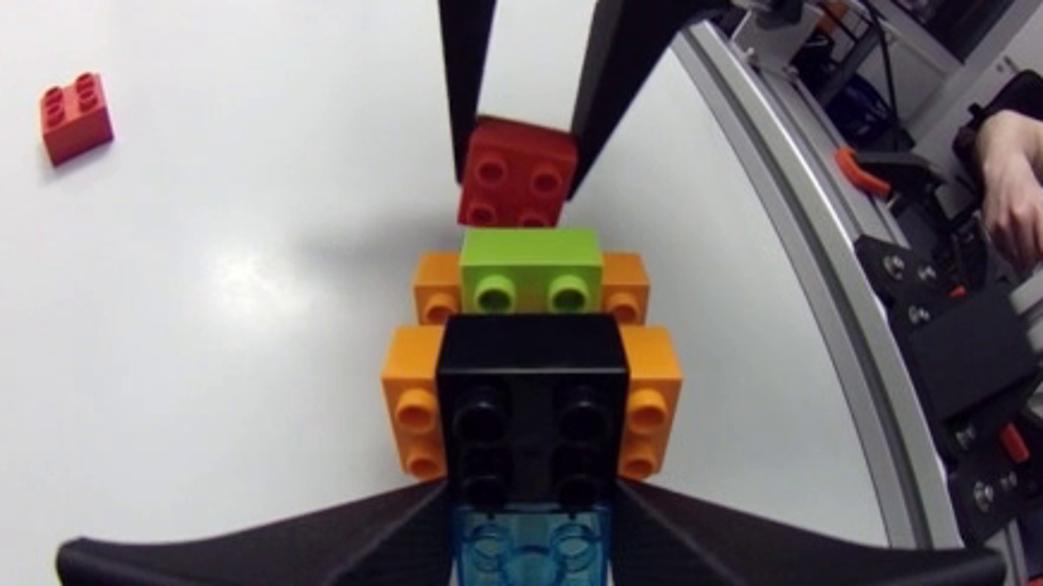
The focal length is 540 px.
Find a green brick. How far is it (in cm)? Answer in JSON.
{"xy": [532, 259], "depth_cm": 12.2}
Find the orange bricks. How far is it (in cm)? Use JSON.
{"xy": [415, 398], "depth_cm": 10.4}
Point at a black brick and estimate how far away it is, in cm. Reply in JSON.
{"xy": [532, 410], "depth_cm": 9.9}
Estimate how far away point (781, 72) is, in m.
0.315
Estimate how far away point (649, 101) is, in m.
0.302
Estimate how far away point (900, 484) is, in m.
0.195
